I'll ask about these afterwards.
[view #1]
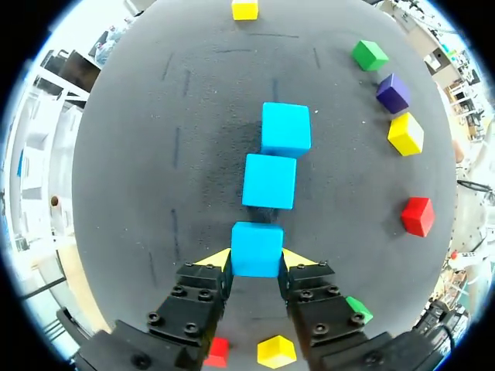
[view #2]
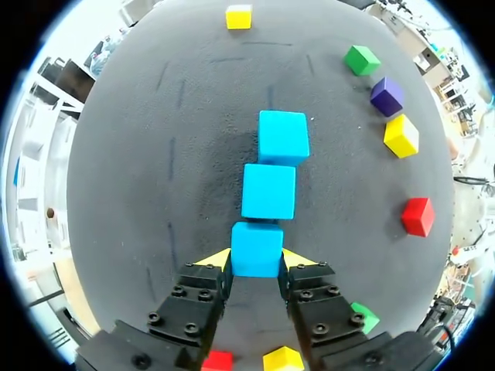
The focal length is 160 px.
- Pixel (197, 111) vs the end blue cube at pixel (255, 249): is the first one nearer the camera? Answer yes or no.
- No.
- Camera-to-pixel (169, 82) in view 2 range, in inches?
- 4.9 inches.
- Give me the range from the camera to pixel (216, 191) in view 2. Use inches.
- 4.6 inches.
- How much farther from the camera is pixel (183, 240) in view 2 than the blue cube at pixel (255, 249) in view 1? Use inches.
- 0.9 inches.
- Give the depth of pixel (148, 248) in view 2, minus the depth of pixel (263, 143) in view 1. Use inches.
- 0.8 inches.
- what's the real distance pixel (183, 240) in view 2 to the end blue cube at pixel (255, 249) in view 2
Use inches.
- 2.4 inches.
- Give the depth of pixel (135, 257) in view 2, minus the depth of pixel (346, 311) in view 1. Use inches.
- 2.6 inches.
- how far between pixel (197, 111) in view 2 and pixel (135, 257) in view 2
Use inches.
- 5.7 inches.
